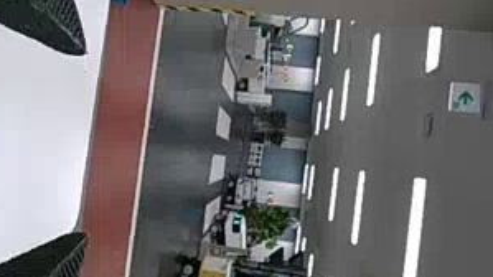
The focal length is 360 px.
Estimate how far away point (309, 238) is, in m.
11.634
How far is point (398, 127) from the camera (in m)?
4.740
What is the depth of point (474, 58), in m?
3.032
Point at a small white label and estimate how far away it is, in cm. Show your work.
Position in the image: (465, 91)
Endpoints: (449, 98), (480, 98)
Span in the image = 480 − 449 = 31 px
Actual span ≈ 22.7 cm
Depth = focal length × actual span ÷ span in the image = 360 × 22.7 ÷ 31 = 263.6 cm
